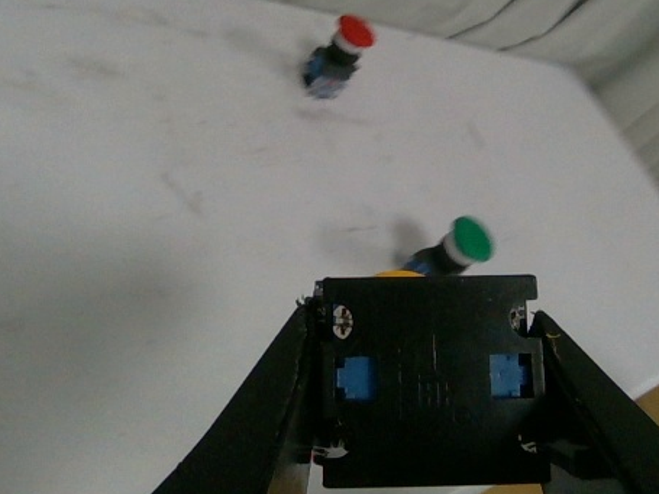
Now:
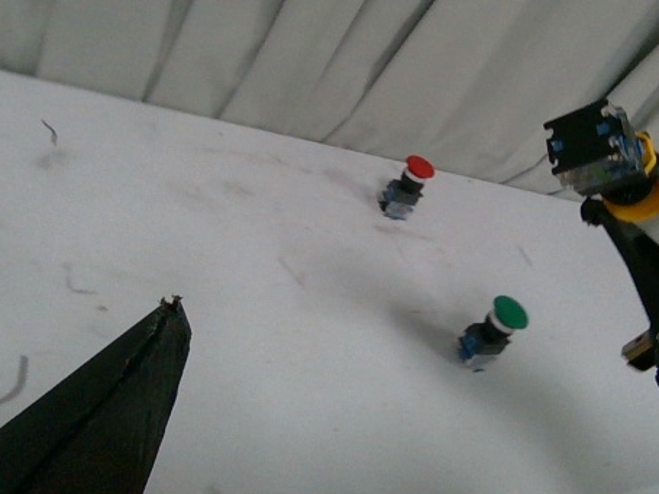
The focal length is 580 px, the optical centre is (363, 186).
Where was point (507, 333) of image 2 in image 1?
[463, 266]
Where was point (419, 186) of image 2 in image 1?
[353, 58]
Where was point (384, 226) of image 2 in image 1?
[308, 110]
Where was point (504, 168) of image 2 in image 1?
[456, 21]
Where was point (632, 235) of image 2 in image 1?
moved
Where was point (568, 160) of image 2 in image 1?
moved
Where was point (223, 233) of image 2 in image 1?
[75, 144]
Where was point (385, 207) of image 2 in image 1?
[310, 83]
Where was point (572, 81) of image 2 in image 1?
out of view
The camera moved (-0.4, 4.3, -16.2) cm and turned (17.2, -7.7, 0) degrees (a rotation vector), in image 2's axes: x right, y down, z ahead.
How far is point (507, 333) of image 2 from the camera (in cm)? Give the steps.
Same point in image 1: (463, 266)
Lens distortion: small
With the camera's turn undone = (463, 266) rotated by (-17.2, 7.7, 0) degrees = (560, 464)
Shift in y = 464 - 333 = 131 px
Pixels from centre = 464 - 186 = 278 px
Depth = (focal length × move down - pixels from centre × move ahead) / shift = (580 × 4.3 - 278 × (-16.2)) / 131 = (2494 - (-4503.6)) / 131 = 6997.6 / 131 = 53.4 cm
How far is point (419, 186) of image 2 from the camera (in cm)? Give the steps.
Same point in image 1: (353, 58)
Lens distortion: small
With the camera's turn undone = (353, 58) rotated by (-17.2, 7.7, 0) degrees = (431, 234)
Shift in y = 234 - 186 = 48 px
Pixels from centre = 234 - 186 = 48 px
Depth = (focal length × move down - pixels from centre × move ahead) / shift = (580 × 4.3 - 48 × (-16.2)) / 48 = (2494 - (-777.6)) / 48 = 3271.6 / 48 = 68.2 cm
